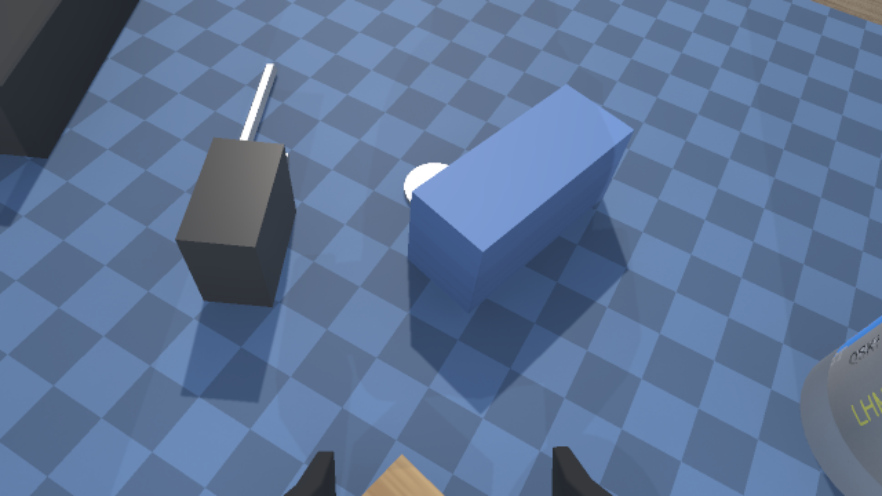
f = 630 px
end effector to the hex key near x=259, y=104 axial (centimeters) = 9.6
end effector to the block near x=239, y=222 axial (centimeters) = 2.0
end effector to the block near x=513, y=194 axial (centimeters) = 3.2
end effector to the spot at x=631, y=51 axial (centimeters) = 14.5
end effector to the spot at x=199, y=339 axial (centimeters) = 3.1
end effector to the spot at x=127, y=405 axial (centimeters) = 1.6
